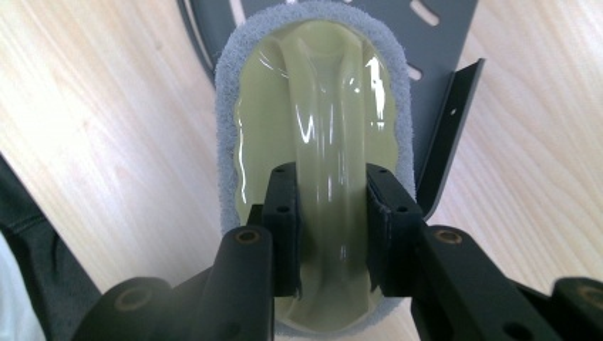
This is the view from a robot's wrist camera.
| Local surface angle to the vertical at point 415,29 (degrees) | 89 |
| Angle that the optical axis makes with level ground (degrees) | 84 |
